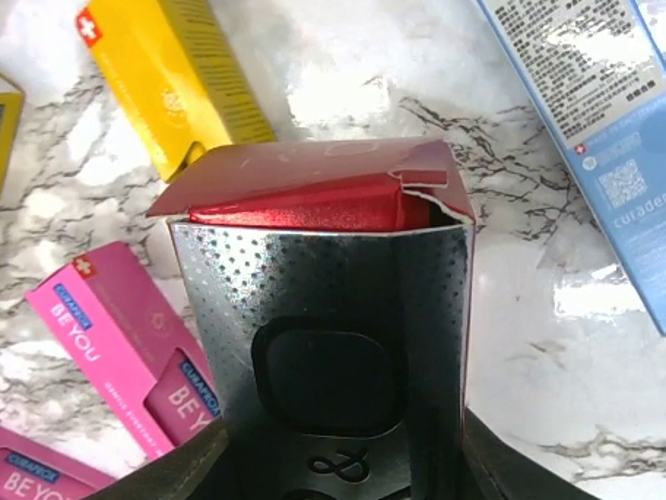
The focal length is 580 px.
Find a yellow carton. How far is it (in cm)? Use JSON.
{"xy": [152, 34], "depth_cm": 19.4}
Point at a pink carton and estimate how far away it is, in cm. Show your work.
Pixel: (102, 307)
Opposite edges: (89, 380), (176, 315)
Apparent size = √((176 − 89)² + (380 − 315)²) = 109 px
Physical size ≈ 4.8 cm
Depth = focal length × physical size / apparent size = 580 × 4.8 / 109 = 25.5 cm
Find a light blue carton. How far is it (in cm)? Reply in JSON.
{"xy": [580, 46], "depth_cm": 17.1}
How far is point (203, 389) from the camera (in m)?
0.275
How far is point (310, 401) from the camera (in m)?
0.100
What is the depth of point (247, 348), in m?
0.096
